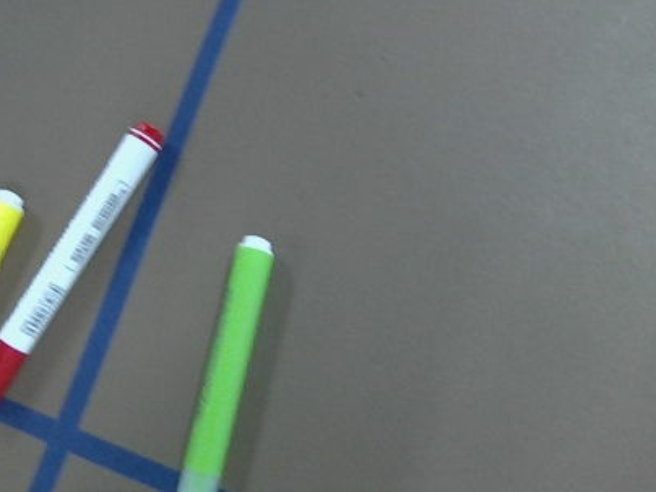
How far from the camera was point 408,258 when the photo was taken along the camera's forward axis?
327 millimetres

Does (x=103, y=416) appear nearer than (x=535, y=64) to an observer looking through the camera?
Yes

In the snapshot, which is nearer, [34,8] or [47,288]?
[47,288]

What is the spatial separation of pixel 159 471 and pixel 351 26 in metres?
0.218

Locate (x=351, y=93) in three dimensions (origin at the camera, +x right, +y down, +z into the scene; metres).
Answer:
(0.011, -0.071, 0.347)

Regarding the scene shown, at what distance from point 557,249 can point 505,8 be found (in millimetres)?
117

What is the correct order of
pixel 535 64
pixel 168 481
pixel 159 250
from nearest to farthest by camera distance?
1. pixel 168 481
2. pixel 159 250
3. pixel 535 64

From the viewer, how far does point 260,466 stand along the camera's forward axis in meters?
0.305

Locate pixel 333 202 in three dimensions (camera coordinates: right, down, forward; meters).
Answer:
(0.002, -0.019, 0.333)

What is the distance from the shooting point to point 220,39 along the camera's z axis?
353 mm

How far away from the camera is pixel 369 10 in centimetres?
35.7

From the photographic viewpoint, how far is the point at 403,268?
1.068ft

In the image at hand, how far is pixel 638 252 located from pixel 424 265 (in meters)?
0.090

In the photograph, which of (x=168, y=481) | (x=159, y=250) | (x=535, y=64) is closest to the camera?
(x=168, y=481)

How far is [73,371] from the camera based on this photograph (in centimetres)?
31.4

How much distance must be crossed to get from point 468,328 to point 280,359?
8.0 cm

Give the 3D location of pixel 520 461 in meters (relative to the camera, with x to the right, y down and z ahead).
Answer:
(0.076, 0.086, 0.306)

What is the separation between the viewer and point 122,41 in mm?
354

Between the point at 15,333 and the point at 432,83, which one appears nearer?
the point at 15,333

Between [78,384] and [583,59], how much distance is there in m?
0.268

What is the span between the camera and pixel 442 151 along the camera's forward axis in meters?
0.339

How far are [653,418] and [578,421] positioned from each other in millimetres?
29

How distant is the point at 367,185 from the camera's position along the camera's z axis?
13.20 inches
